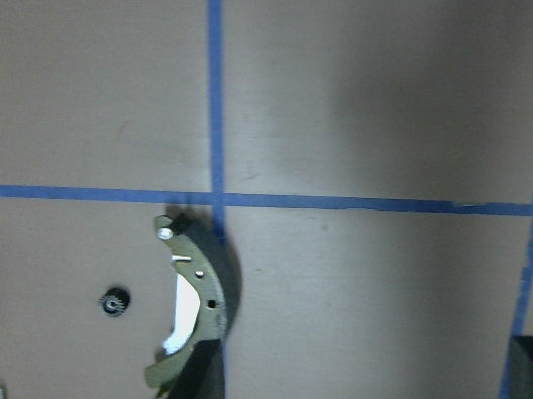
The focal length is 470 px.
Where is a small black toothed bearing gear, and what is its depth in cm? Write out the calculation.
Location: (115, 301)
Edge pixels: (105, 312), (126, 290)
Apparent size = √((126 - 105)² + (312 - 290)²) = 30 px
True size ≈ 2.3 cm
Depth = focal length · true size / apparent size = 470 · 2.3 / 30 = 36.0 cm
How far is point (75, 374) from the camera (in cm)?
40.5
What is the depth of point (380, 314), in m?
0.375
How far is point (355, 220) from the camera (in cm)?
35.2
